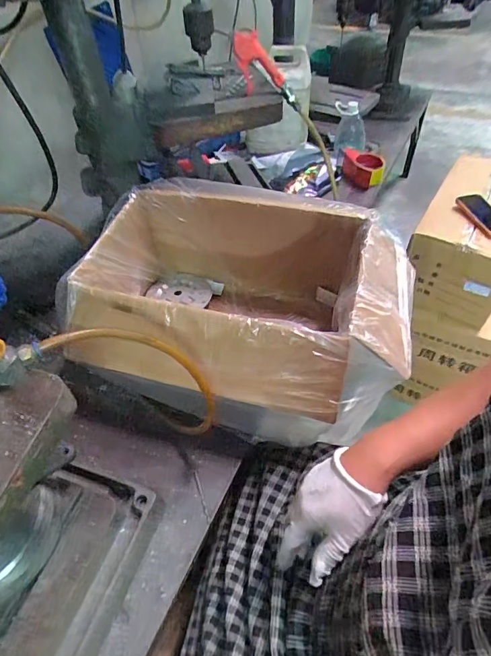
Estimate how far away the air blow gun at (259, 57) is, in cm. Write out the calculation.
Edges: (255, 31), (292, 106)
Real size ~ 16.6 cm
Size in pixels = sqrt((292 - 255)**2 + (106 - 31)**2) = 84 px
Focal length ~ 420 px
Depth = focal length * real size / size in pixels = 420 * 16.6 / 84 = 83.0 cm
